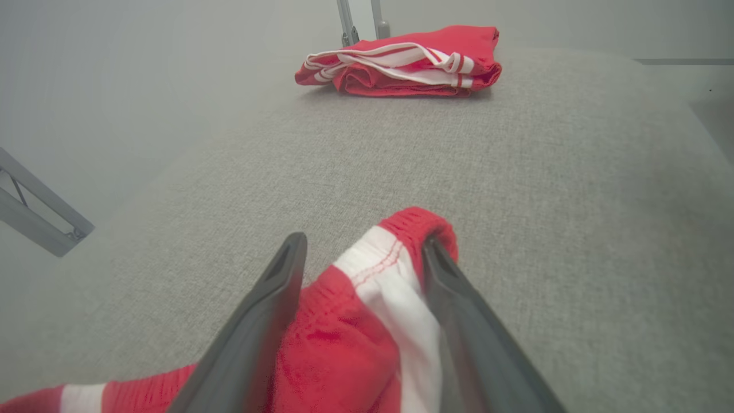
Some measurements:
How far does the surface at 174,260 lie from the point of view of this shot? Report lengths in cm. 17.0
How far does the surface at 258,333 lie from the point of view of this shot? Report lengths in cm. 6.5
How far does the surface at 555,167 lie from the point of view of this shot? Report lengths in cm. 17.1
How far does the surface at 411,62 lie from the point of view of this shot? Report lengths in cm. 24.4
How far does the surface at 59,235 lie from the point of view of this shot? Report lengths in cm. 42.9
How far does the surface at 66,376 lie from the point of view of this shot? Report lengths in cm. 12.8
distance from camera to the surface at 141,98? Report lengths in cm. 50.7
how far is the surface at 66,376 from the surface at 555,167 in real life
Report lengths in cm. 28.6
